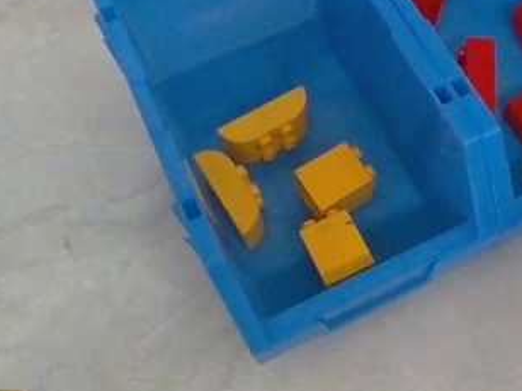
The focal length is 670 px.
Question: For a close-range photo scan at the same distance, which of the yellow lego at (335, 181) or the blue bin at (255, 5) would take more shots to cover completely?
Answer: the blue bin

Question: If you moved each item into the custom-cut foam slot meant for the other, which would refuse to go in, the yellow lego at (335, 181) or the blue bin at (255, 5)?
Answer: the blue bin

